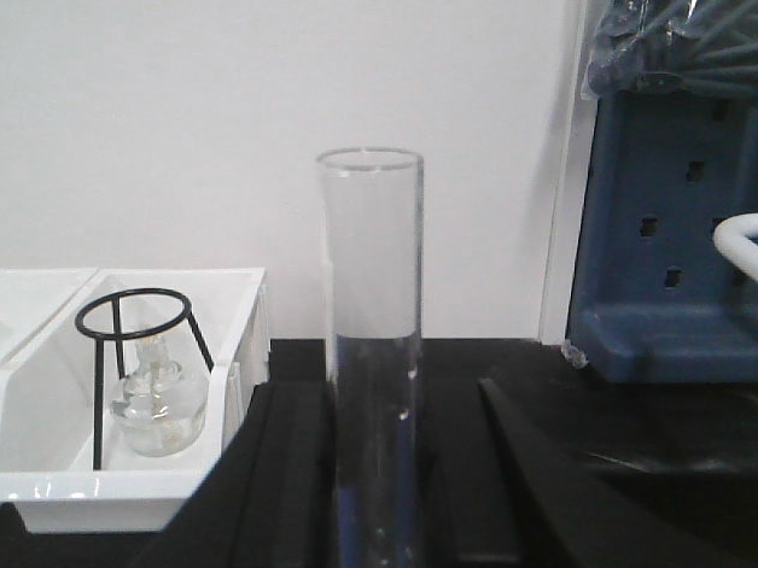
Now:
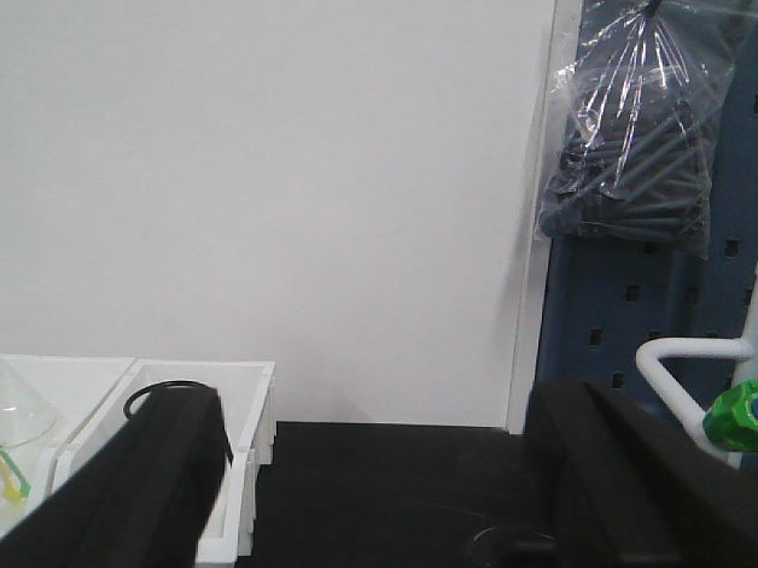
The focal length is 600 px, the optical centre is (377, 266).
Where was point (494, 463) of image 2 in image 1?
[526, 377]
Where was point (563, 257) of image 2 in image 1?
[611, 128]
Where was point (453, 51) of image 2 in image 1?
out of view
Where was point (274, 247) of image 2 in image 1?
[258, 131]
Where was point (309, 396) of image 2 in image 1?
[309, 309]
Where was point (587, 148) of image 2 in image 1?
out of view
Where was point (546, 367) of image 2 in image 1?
[586, 265]
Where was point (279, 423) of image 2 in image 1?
[275, 341]
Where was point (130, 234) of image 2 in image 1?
[84, 119]
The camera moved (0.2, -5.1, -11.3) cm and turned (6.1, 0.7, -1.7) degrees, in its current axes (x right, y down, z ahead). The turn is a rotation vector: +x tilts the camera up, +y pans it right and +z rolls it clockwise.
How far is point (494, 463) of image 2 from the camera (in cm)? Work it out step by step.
In image 1: (526, 377)
Lens distortion: small
Without the rotation = (526, 377) rotated by (-6.1, -0.7, 1.7) degrees = (518, 449)
Shift in x = 518 - 494 = 24 px
Pixels from centre = 518 - 377 = 141 px
Depth = (focal length * move right - pixels from centre * move ahead) / shift = (600 * 0.2 - 141 * (-11.3)) / 24 = (120 - (-1593.3)) / 24 = 1713.3 / 24 = 71.4 cm
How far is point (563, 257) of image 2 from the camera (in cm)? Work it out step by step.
In image 1: (611, 128)
Lens distortion: small
Without the rotation = (611, 128) rotated by (-6.1, -0.7, 1.7) degrees = (601, 201)
Shift in y = 201 - 257 = -56 px
Pixels from centre = 201 - 266 = -65 px
Depth = (focal length * move down - pixels from centre * move ahead) / shift = (600 * (-5.1) - (-65) * (-11.3)) / (-56) = (-3060 - 734.5) / (-56) = -3794.5 / (-56) = 67.8 cm
